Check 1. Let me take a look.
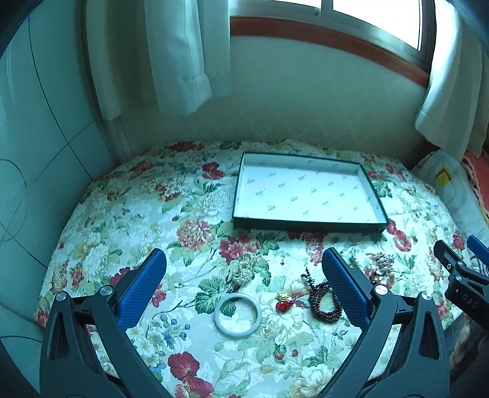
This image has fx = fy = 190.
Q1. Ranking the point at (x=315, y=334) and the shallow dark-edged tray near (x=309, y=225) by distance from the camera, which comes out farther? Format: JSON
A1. {"answer": "shallow dark-edged tray near (x=309, y=225)"}

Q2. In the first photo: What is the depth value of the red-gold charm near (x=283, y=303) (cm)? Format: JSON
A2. {"answer_cm": 24.7}

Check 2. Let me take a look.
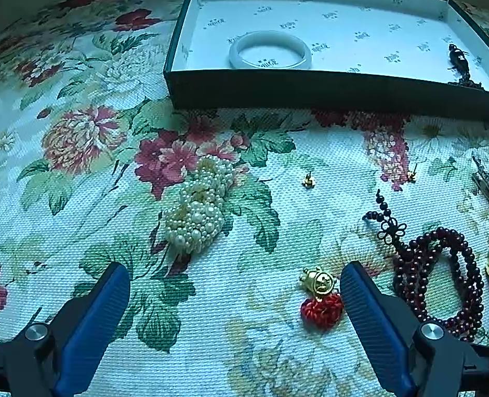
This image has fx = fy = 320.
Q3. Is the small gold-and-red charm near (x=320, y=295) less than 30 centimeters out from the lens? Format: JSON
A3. {"answer": true}

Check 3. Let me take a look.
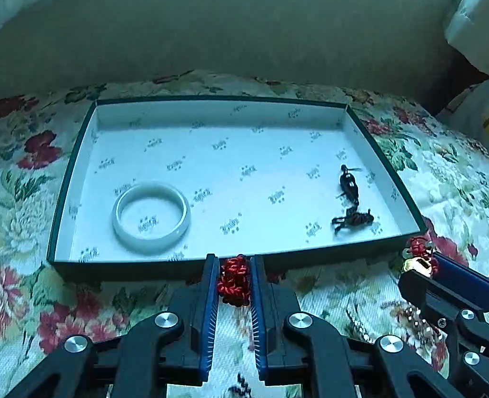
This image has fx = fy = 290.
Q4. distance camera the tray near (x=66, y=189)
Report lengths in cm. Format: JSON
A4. {"answer_cm": 22.1}

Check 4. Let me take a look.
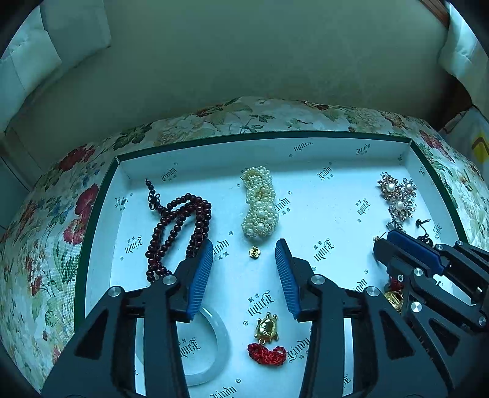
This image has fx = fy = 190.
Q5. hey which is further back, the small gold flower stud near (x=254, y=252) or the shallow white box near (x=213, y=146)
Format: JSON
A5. {"answer": "shallow white box"}

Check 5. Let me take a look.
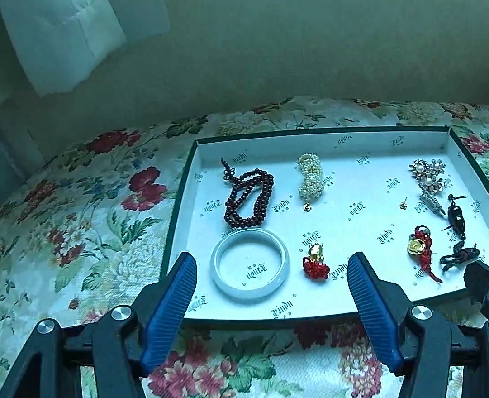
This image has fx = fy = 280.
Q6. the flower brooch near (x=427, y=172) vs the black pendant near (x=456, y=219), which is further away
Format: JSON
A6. {"answer": "flower brooch"}

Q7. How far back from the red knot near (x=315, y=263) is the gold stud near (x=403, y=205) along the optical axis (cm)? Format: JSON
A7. {"answer_cm": 3.5}

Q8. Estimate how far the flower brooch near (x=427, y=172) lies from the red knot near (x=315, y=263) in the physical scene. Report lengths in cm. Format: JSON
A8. {"answer_cm": 17.5}

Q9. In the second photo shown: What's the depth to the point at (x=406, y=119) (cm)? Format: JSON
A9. {"answer_cm": 22.3}

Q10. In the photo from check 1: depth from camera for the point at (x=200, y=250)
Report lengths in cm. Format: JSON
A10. {"answer_cm": 31.9}

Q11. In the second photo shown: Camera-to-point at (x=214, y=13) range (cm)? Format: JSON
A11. {"answer_cm": 30.4}

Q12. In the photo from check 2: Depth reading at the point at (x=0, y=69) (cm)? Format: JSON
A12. {"answer_cm": 28.1}

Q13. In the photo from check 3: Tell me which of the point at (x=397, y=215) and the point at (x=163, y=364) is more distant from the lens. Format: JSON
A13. {"answer": "point at (x=397, y=215)"}

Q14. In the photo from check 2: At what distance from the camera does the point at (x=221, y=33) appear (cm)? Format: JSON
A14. {"answer_cm": 28.0}

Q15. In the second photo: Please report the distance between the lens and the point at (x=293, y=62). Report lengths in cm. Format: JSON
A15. {"answer_cm": 25.2}

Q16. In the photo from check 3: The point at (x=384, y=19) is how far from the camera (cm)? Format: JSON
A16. {"answer_cm": 50.3}

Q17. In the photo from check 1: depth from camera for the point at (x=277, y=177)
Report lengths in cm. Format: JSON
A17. {"answer_cm": 45.2}

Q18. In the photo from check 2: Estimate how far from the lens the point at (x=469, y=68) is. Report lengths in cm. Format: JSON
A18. {"answer_cm": 26.5}

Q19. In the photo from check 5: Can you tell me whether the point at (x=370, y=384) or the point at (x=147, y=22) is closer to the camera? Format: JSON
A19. {"answer": "point at (x=370, y=384)"}

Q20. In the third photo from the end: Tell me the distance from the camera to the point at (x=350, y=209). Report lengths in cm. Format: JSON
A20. {"answer_cm": 28.5}

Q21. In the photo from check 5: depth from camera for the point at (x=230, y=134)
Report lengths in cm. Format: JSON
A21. {"answer_cm": 40.7}

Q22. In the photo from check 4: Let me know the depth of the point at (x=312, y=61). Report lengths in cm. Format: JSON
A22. {"answer_cm": 27.3}

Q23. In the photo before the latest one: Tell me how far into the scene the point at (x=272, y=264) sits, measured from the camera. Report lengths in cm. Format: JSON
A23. {"answer_cm": 12.4}

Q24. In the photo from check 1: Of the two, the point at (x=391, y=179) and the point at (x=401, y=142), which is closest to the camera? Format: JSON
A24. {"answer": "point at (x=391, y=179)"}

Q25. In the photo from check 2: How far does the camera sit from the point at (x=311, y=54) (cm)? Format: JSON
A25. {"answer_cm": 26.0}

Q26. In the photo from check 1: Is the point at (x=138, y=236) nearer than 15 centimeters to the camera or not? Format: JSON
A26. {"answer": false}

